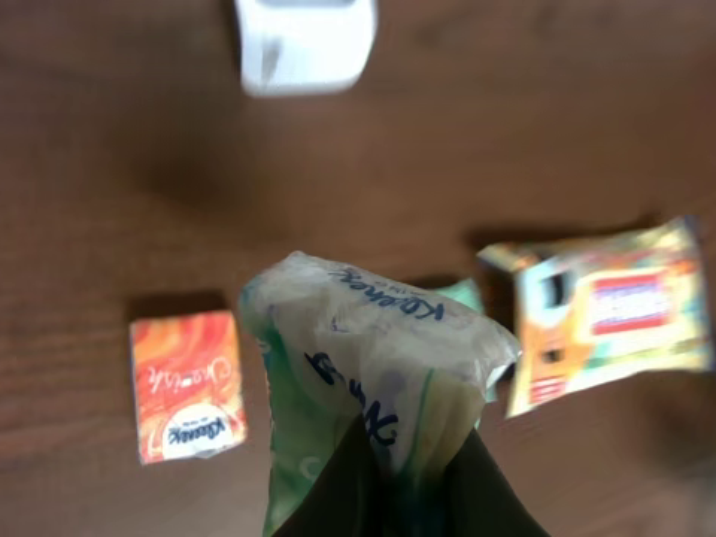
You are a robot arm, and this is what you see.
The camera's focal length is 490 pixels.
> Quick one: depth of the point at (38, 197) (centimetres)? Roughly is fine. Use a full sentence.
The distance between the lens and the point at (38, 197) is 29 cm.
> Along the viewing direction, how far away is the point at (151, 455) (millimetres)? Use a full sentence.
Relative to the camera, the point at (151, 455) sits at a depth of 257 mm.
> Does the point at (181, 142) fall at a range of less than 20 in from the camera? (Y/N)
Y
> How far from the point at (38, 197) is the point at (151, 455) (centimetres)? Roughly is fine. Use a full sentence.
In the real scene, the point at (151, 455) and the point at (38, 197) are separated by 16 cm, point to point.
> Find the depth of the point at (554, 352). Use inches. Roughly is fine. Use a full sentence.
The distance from the camera to the point at (554, 352) is 13 in.
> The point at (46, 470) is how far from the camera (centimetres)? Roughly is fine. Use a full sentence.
Relative to the camera, the point at (46, 470) sits at a depth of 26 cm.
